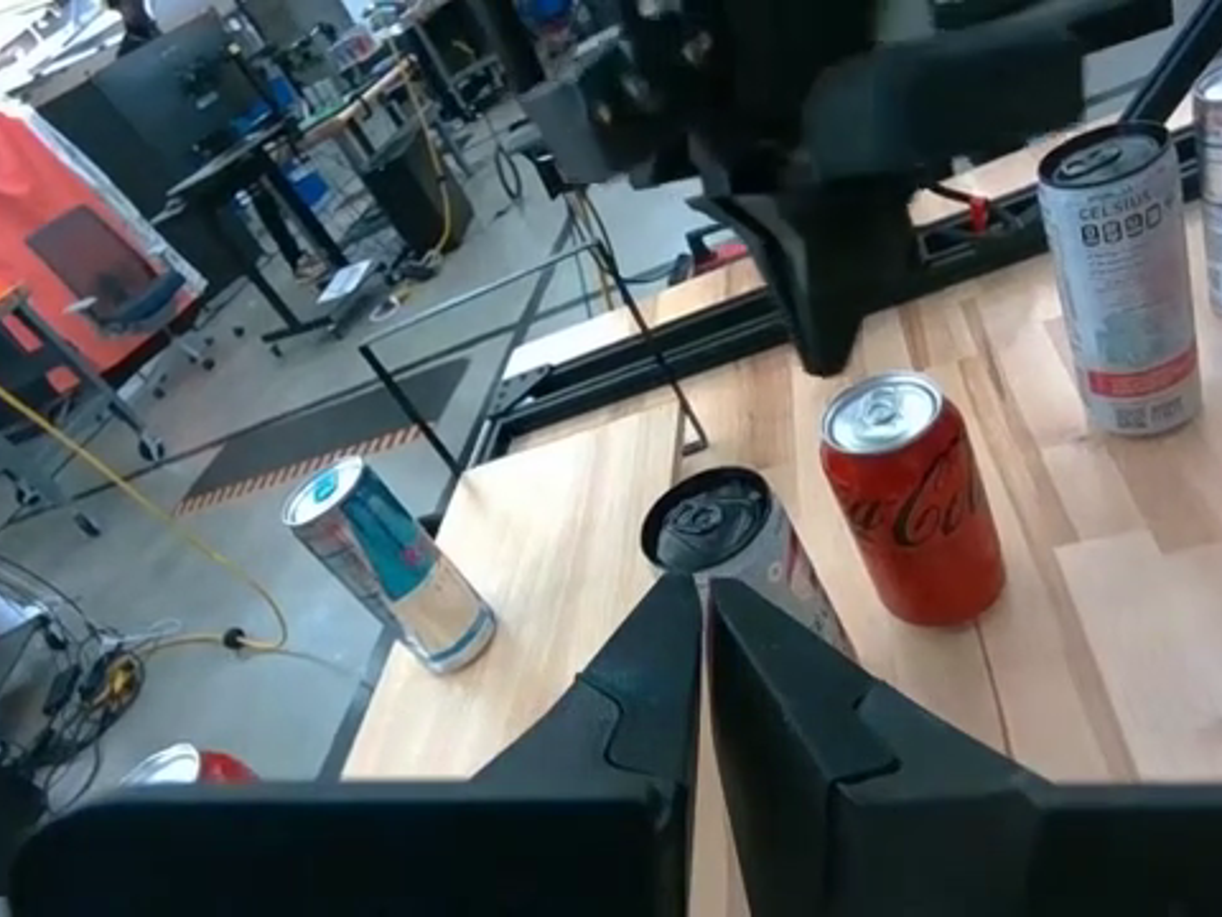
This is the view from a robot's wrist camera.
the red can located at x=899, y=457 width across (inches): 2.4
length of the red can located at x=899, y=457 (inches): 5.1
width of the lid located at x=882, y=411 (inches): 2.0
